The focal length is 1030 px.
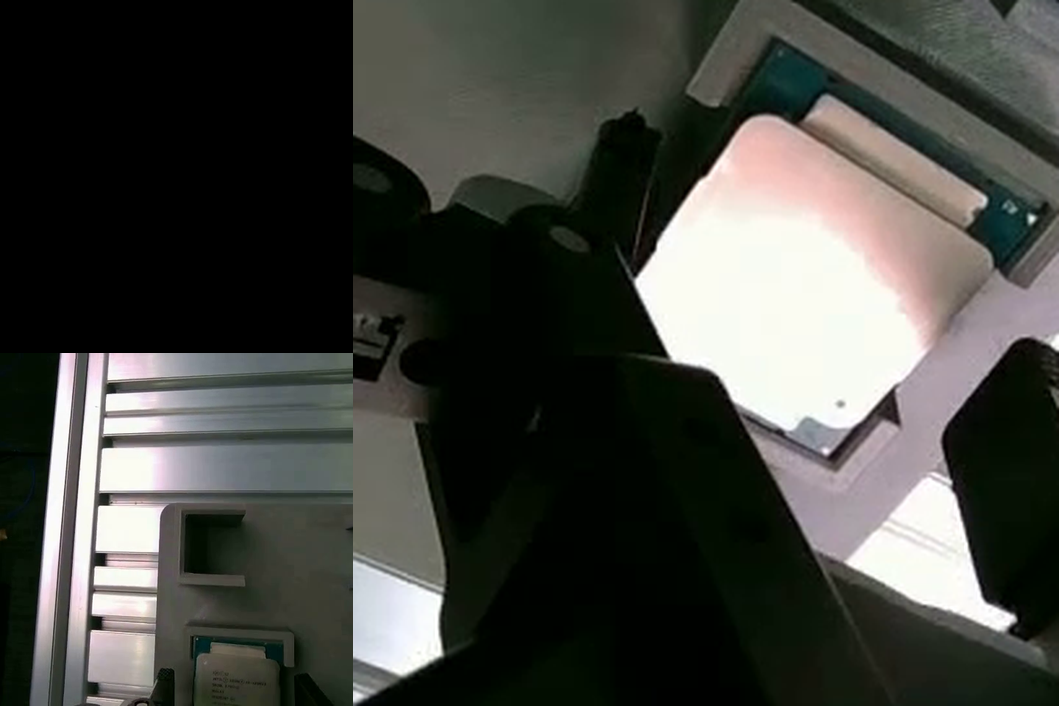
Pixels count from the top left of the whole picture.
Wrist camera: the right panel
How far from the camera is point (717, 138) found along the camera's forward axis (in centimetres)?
14.3

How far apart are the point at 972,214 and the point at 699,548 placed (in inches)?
3.36

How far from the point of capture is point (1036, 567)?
11.9 centimetres

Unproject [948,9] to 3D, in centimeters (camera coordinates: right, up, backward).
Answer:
(3.3, 4.7, -13.9)

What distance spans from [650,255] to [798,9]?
0.041 m

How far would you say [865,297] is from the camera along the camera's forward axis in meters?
0.149

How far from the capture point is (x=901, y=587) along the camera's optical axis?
0.213 m

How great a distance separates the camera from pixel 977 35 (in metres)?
0.141

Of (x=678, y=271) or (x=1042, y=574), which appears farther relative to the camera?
(x=678, y=271)

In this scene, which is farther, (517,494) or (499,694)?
(517,494)

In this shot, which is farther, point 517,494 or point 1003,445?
point 1003,445

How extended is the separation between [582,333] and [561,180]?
62mm

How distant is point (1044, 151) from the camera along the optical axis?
0.481 ft

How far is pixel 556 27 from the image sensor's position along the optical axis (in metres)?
0.143

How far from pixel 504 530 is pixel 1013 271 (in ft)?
0.275

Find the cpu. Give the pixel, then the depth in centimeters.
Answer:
(808, 266), 14.7 centimeters

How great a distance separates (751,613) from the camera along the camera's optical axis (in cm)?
7.2

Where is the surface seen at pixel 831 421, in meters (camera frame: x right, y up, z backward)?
(0.020, -0.011, -0.162)
